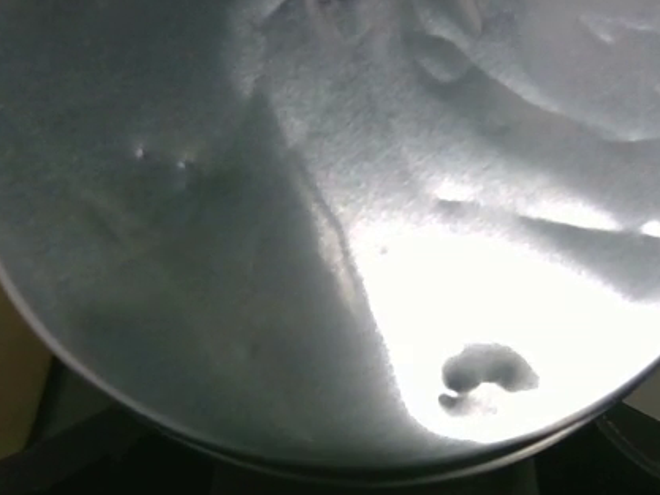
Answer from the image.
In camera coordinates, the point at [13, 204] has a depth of 6 cm.
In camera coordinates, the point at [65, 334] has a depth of 6 cm.
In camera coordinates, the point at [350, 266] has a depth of 6 cm.
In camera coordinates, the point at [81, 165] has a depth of 6 cm.
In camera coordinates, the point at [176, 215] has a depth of 6 cm.
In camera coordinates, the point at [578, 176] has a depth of 6 cm.
